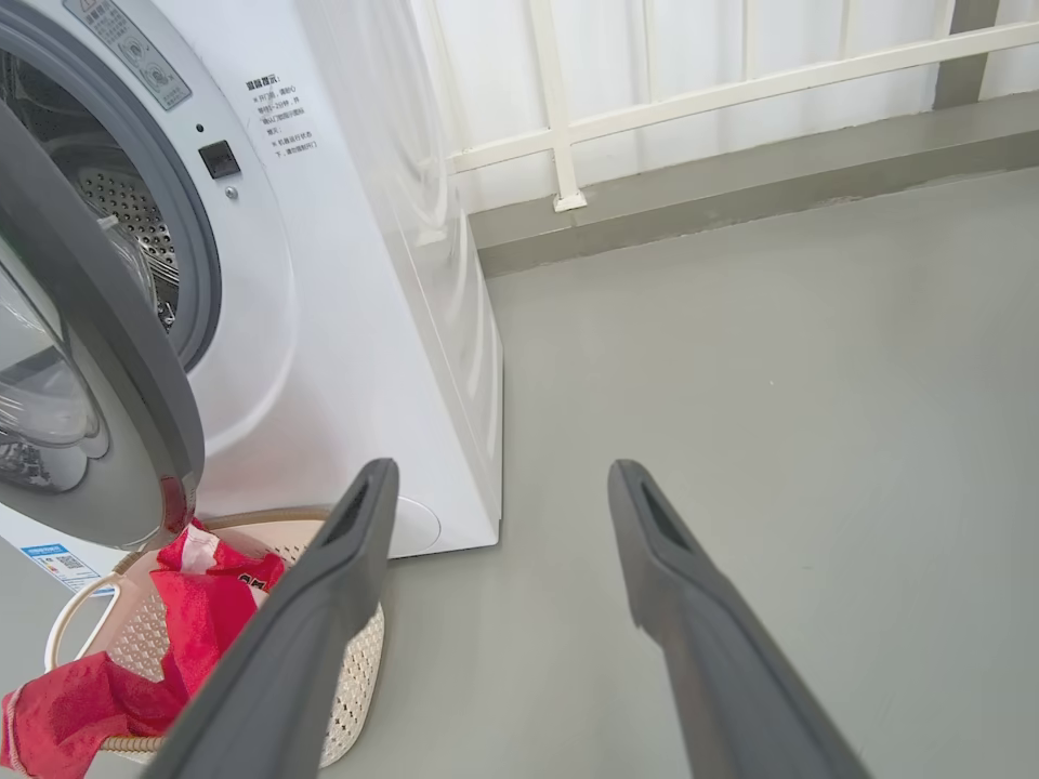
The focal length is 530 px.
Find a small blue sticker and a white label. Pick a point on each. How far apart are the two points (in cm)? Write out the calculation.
Small blue sticker: pixel (54, 559), depth ≈ 68.6 cm
White label: pixel (199, 550), depth ≈ 58.9 cm
Gap across the image ≈ 24.9 cm
Depth gap = 68.6 - 58.9 = 9.7 cm
Straight-line distance = √(gap across the image² + depth gap²) = √(24.9² + 9.7²) = 26.7 cm
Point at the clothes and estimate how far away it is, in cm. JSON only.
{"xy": [194, 629], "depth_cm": 51.9}
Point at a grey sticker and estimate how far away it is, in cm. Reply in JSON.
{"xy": [128, 49], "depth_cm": 33.8}
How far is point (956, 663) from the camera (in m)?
0.441
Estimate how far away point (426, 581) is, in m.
0.651
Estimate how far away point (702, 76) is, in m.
1.189
